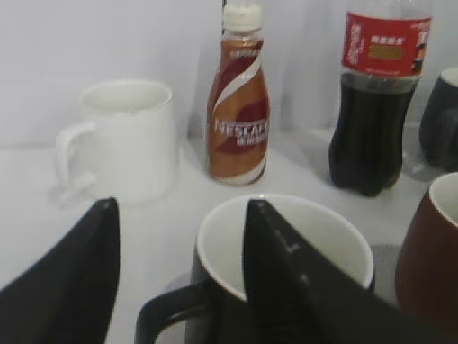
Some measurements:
<question>If the end effector travels 0.93 inches straight along where it's pointed, does it stop short of the black cup seen at [220, 312]? True or false?</question>
<answer>true</answer>
<question>Distance and direction, both horizontal and vertical, from the gripper's aim to the black cup seen at [220, 312]? Answer in a sentence.</question>
<answer>Centering the claw on the black cup seen at [220, 312] means moving it 0.7 inches right and 3.0 inches down.</answer>
